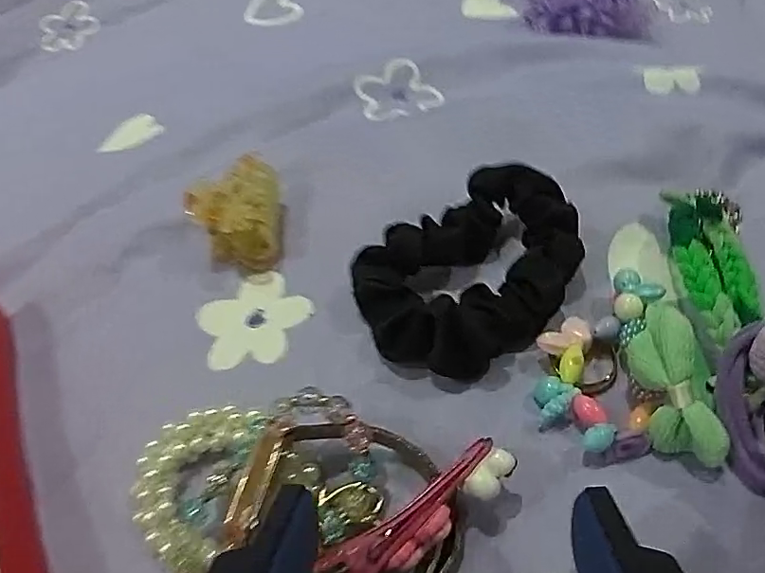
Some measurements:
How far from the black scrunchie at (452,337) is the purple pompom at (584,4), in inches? 9.9
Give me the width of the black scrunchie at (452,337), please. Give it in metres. 0.051
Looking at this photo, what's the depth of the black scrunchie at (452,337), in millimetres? 175
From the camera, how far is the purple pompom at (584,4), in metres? 0.297
